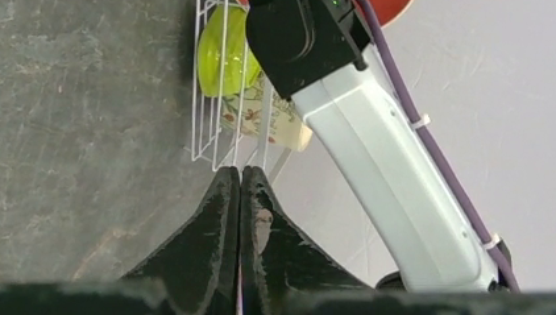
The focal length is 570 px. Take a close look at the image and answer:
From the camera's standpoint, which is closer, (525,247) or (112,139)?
(112,139)

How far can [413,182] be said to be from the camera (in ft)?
1.20

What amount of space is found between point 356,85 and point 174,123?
13.83 inches

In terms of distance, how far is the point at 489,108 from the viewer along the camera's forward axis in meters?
0.87

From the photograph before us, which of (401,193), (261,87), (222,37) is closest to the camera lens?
(401,193)

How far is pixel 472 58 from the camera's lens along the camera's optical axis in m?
0.89

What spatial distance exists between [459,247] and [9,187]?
314mm

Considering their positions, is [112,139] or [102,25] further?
[112,139]

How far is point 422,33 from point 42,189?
0.66 meters

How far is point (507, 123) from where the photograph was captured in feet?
2.83

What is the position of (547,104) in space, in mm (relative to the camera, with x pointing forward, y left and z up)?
(857, -397, 79)

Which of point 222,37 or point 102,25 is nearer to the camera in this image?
point 102,25

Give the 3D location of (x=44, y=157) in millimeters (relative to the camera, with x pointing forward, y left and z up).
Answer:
(436, 183, 0)

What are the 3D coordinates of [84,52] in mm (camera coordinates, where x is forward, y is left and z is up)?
(444, 156, 85)

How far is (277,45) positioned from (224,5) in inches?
10.14

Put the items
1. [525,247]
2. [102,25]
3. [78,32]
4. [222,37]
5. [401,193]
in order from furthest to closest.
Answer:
[525,247], [222,37], [102,25], [78,32], [401,193]

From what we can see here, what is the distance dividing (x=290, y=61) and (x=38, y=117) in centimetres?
20.1

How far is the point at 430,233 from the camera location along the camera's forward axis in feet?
1.23

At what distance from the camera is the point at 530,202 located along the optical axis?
842 mm

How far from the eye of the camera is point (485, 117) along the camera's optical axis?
0.87 meters

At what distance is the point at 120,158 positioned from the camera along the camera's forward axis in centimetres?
55.4

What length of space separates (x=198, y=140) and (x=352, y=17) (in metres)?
0.40

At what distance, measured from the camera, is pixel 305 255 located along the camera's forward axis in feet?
0.29
